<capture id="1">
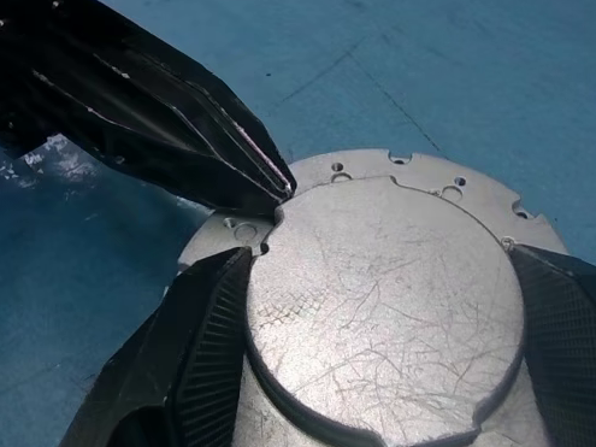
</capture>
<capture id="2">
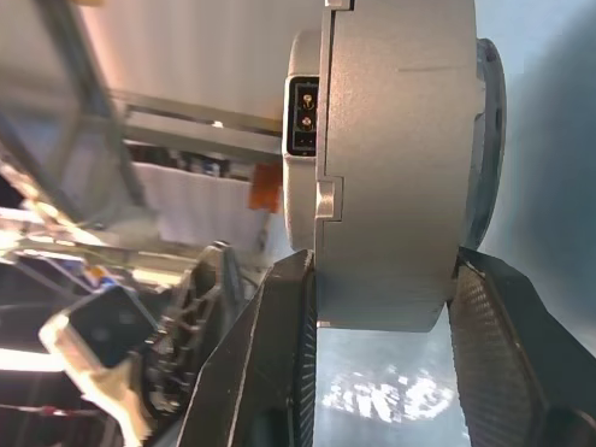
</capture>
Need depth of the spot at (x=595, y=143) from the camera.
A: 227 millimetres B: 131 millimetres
B: 131 millimetres
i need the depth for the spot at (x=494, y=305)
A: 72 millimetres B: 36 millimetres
A: 72 millimetres
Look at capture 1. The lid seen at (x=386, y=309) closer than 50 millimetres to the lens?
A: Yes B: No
B: No
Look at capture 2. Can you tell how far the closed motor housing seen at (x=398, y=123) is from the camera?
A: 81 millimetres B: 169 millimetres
A: 81 millimetres
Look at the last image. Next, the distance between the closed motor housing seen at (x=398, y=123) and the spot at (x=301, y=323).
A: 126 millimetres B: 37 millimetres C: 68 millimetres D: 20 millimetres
B: 37 millimetres
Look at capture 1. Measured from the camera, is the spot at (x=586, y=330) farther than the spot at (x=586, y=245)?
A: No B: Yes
A: No
